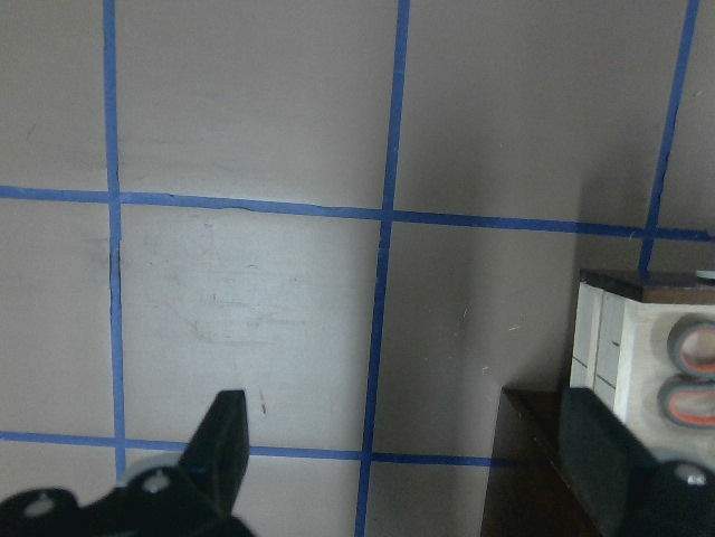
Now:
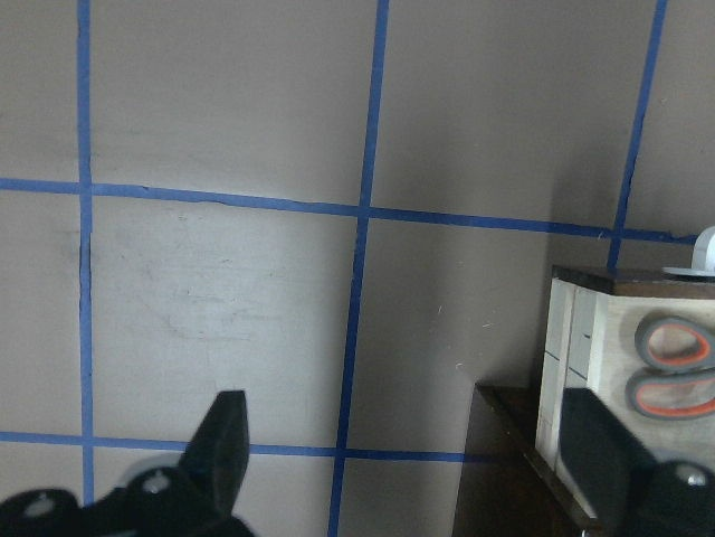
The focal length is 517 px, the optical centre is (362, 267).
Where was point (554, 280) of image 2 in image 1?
[582, 284]
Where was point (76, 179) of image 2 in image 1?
[105, 188]
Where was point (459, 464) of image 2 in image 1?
[486, 469]
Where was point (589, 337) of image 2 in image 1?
[617, 344]
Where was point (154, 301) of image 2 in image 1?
[182, 306]
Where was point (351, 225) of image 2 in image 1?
[374, 229]
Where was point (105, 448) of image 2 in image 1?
[137, 449]
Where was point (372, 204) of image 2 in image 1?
[395, 207]
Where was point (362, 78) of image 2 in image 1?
[384, 81]
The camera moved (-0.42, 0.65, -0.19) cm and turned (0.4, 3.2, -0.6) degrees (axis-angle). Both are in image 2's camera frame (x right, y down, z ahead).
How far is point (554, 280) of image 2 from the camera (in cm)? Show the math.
Same point in image 1: (582, 284)
Lens distortion: small
With the camera's turn undone = (582, 284) rotated by (-0.4, -3.2, 0.6) degrees = (549, 289)
Parallax in y = 289 - 280 = 9 px, too small to triangulate
Depth: about 39.7 cm
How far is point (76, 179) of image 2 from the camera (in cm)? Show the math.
Same point in image 1: (105, 188)
Lens distortion: small
With the camera's turn undone = (105, 188) rotated by (-0.4, -3.2, 0.6) degrees = (69, 186)
Parallax in x = 69 - 76 = -7 px, too small to triangulate
Depth: about 41.6 cm
